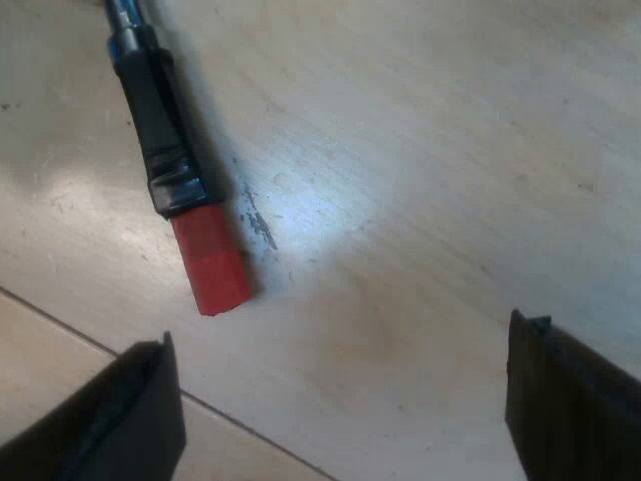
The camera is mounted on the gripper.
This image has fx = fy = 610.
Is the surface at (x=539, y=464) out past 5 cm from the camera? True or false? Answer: True
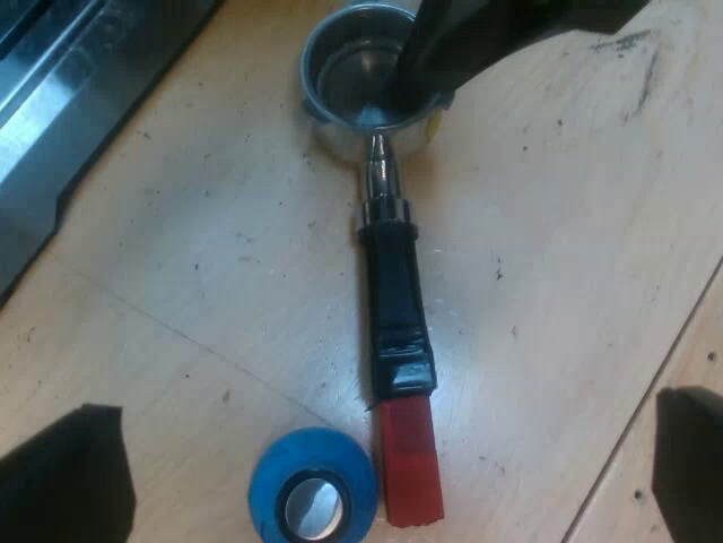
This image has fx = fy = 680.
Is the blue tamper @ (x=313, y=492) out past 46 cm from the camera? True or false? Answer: False
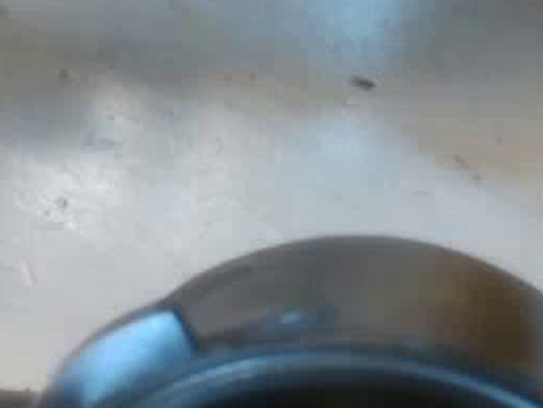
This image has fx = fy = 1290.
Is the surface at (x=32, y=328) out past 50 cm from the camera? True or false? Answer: False
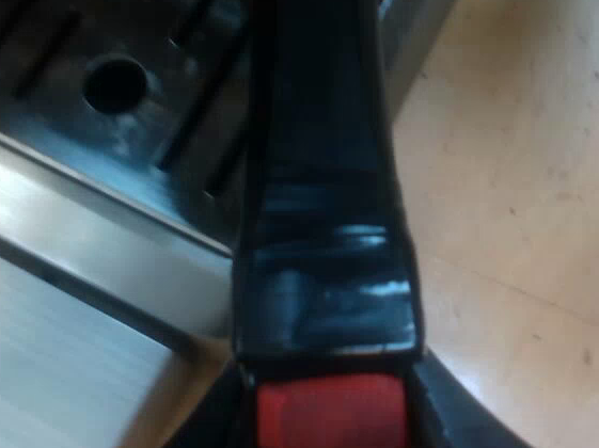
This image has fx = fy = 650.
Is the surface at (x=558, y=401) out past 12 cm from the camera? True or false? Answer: True
